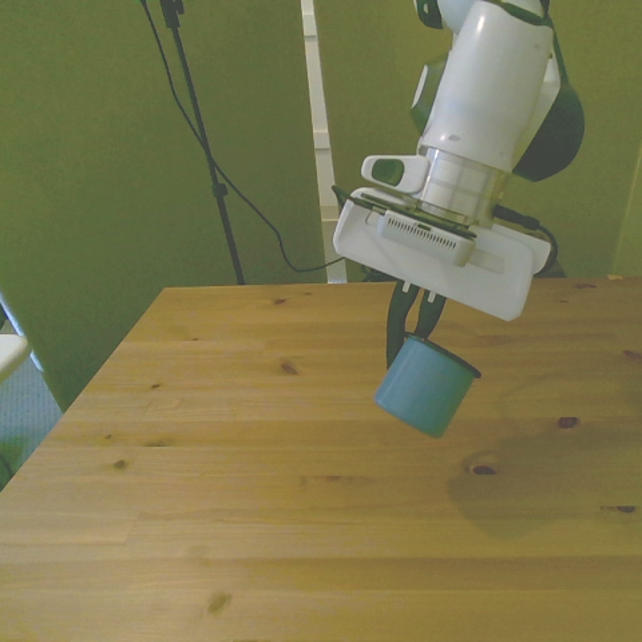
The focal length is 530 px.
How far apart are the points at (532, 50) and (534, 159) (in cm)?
13.2
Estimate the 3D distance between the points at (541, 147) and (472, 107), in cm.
12.5
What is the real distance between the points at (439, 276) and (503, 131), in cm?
13.9
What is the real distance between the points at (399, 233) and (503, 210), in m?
0.100
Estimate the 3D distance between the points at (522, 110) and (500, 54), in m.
0.047
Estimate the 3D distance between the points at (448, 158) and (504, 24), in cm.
11.0
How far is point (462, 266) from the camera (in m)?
0.494
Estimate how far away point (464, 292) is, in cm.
49.8
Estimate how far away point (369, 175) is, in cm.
49.1
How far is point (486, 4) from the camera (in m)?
0.435
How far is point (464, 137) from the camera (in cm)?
44.8
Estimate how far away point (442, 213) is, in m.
0.478
